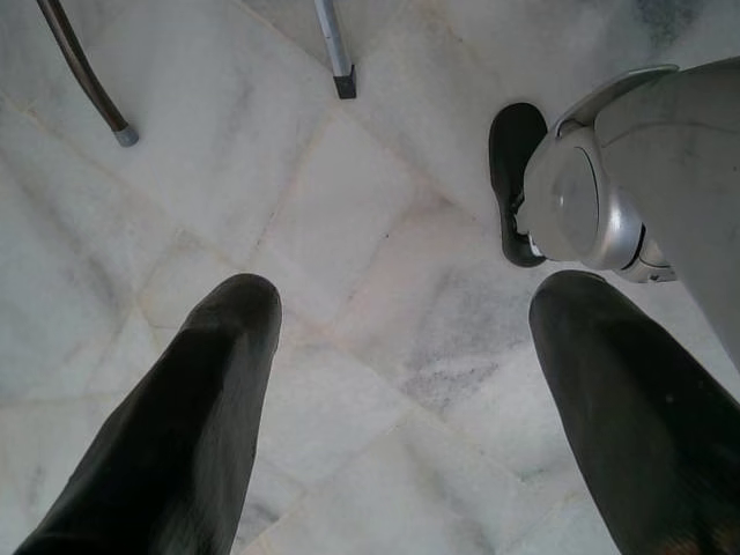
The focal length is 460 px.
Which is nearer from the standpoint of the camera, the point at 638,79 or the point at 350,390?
the point at 638,79

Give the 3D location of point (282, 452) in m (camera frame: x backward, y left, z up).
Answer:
(-0.682, 0.137, -0.265)

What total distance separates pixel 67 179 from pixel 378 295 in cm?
45.2

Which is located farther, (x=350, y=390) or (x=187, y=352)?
(x=350, y=390)

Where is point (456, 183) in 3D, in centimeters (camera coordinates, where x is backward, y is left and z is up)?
(-56.8, -9.9, 11.1)

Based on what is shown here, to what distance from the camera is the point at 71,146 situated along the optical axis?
60.9 centimetres

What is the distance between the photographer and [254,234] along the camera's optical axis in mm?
611

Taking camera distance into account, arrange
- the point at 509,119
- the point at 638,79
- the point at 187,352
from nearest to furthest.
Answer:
the point at 187,352, the point at 638,79, the point at 509,119

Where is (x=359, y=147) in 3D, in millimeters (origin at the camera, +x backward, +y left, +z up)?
(-571, 20, 155)

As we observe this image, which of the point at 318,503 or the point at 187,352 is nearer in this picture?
the point at 187,352

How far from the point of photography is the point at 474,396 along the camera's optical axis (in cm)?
62.5

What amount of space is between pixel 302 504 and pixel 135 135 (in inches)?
22.67

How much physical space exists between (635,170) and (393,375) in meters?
0.483

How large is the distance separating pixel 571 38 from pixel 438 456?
21.75 inches

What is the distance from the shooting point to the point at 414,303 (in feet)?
1.997

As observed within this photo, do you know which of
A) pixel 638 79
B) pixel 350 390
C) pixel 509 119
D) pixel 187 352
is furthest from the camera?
pixel 350 390

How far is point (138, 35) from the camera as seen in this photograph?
567 mm

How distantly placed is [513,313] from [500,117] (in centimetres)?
24.2

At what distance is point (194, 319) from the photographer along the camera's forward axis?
0.261 feet

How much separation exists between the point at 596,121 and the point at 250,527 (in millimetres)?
748

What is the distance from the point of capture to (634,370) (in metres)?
0.068

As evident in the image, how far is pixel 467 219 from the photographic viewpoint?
57.7cm

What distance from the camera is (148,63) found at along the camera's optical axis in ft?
1.883
